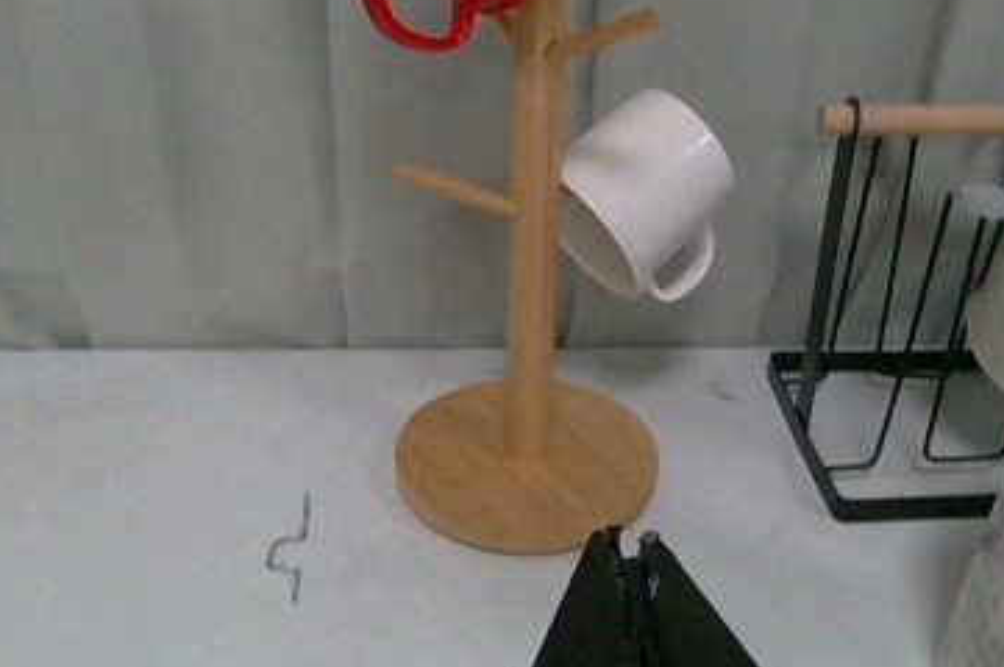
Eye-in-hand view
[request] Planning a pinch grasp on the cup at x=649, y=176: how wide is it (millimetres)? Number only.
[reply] 84
